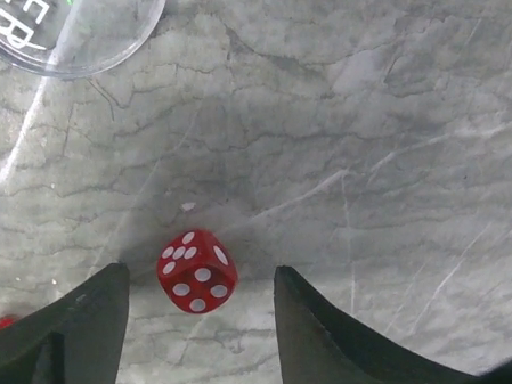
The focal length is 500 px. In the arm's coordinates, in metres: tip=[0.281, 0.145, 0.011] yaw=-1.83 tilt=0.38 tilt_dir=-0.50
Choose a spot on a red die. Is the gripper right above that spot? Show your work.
Red die: pixel (193, 268)
Spot straight below the gripper: (198, 273)
Gap right in the picture ≈ -0.002 m
Gap up in the picture ≈ 0.007 m
Picture right, in the arm's axes = (cos(yaw), sin(yaw)) = (cos(-1.83), sin(-1.83)) = (-0.256, -0.967)
Picture up, in the arm's axes = (-sin(yaw), cos(yaw)) = (0.967, -0.256)
Move = gap right × picture right + gap up × picture up = -0.002 × (-0.256, -0.967) + 0.007 × (0.967, -0.256) = (0.007, 0.000) m
Goal = tip + move = (0.281, 0.145) + (0.007, 0.000) = (0.288, 0.145) m
Length of the move = √(0.007² + 0.000²) = 0.007 m
Lined up (within 0.02 m)? 0.007 < 0.02, so yes
